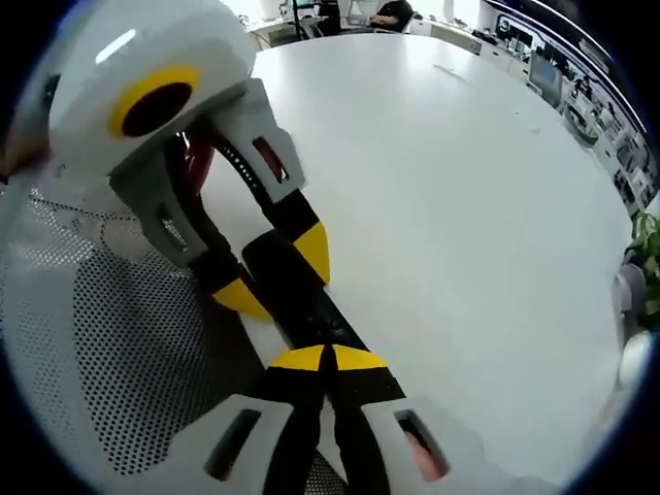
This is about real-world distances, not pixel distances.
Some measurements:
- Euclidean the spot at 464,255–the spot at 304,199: 0.14 m
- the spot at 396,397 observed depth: 0.06 m
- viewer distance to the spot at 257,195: 0.12 m
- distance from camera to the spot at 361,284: 0.16 m
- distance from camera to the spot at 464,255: 0.16 m
